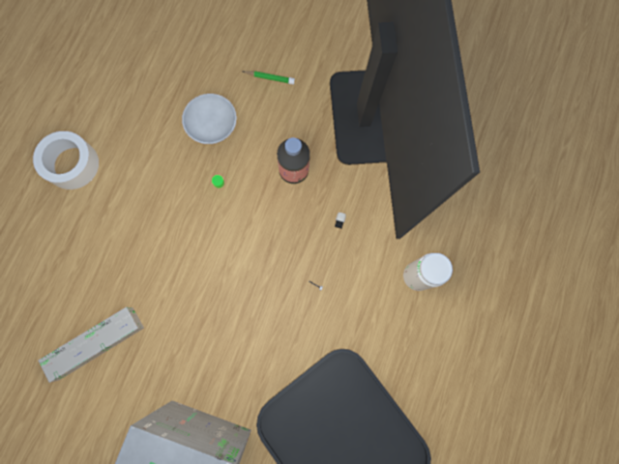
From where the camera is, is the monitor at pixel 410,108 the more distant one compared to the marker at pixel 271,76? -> No
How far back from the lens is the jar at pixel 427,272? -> 30.8 inches
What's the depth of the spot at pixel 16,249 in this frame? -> 35.7 inches
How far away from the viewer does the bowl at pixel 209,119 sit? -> 38.2 inches
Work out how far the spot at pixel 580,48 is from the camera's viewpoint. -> 40.7 inches
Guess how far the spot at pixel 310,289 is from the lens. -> 35.6 inches
